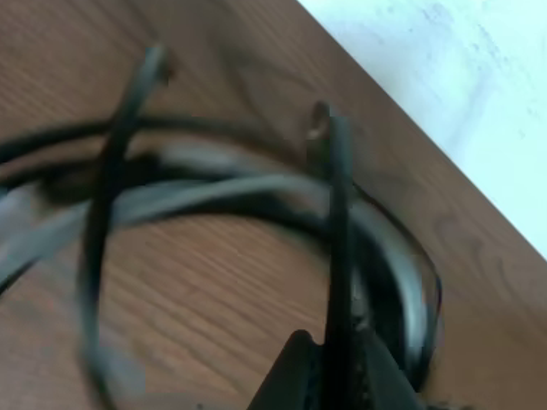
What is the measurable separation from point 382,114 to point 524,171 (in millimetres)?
204

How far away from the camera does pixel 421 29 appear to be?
1.383 ft

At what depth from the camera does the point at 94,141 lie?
1.113ft

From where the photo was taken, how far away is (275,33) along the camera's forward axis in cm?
43.6

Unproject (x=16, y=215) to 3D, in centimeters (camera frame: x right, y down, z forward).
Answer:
(-15.8, 0.6, 31.1)

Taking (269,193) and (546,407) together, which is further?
(546,407)

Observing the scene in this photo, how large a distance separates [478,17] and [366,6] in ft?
0.34

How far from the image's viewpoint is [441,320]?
1.866 ft

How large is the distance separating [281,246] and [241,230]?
0.04 meters

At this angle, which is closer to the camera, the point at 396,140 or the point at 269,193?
the point at 269,193

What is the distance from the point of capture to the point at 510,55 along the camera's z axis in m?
0.40

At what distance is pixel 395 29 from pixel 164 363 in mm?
356

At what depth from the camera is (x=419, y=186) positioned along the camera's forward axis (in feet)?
1.82

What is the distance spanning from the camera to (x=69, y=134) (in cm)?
33.0

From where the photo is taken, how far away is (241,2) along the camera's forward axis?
1.361 ft

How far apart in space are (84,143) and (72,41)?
0.07m

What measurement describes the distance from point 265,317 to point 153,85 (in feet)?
0.70

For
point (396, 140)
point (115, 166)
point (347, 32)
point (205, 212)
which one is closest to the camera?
point (115, 166)

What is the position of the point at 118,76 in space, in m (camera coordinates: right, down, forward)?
(-0.110, -0.093, 0.351)

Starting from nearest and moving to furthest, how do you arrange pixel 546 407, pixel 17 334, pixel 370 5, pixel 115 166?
pixel 17 334 < pixel 115 166 < pixel 370 5 < pixel 546 407

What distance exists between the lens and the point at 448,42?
0.42 m

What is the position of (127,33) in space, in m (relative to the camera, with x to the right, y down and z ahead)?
(-0.106, -0.126, 0.355)

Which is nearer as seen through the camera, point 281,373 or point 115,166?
point 281,373
